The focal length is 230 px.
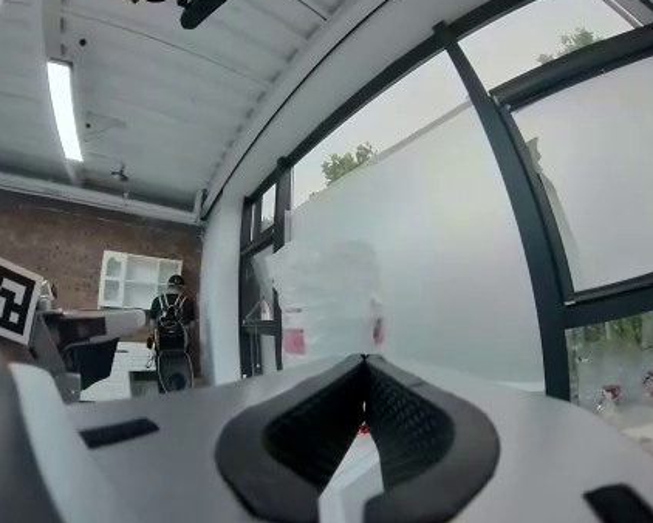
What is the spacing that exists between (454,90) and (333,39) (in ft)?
2.669

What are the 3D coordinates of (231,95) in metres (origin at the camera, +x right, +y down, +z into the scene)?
(-0.847, -1.361, 1.674)

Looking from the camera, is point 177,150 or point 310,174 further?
point 177,150

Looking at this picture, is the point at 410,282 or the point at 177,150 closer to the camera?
the point at 410,282

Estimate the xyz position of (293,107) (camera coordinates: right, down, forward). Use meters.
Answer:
(-0.286, -1.151, 1.577)

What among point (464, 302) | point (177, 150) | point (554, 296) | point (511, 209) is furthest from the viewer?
point (177, 150)

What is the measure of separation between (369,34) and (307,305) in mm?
1498

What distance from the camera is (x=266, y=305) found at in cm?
231.2

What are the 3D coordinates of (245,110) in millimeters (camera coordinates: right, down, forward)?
(-772, -1327, 1860)

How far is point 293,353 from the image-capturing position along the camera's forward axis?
0.500m

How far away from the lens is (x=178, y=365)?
1965 mm

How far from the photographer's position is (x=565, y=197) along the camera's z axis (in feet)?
1.615

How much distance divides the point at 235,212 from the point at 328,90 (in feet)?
6.015

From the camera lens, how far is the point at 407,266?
101.8 cm

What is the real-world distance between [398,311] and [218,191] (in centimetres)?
271.4

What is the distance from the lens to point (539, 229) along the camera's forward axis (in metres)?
0.532

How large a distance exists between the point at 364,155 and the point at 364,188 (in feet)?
0.776

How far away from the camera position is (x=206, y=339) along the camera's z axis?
8.644 feet

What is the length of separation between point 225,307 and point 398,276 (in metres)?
2.023

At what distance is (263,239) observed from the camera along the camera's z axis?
2249 millimetres

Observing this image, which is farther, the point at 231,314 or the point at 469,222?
the point at 231,314

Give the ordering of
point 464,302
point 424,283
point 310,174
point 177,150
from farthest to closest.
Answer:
1. point 177,150
2. point 310,174
3. point 424,283
4. point 464,302

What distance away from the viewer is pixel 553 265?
0.498 metres
